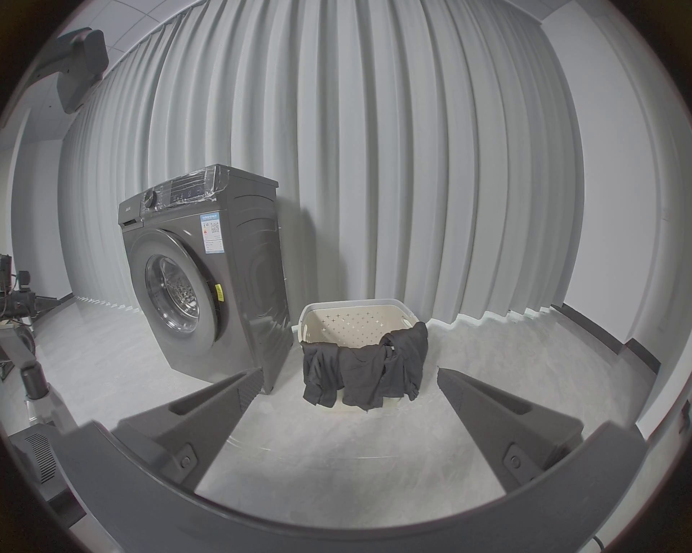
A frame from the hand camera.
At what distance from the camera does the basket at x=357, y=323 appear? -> 75 cm
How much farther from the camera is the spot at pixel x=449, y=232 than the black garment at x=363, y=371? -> 49 cm
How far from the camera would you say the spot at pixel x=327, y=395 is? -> 48 cm
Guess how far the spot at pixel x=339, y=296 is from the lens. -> 113 cm
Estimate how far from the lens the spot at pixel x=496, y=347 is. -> 86 cm
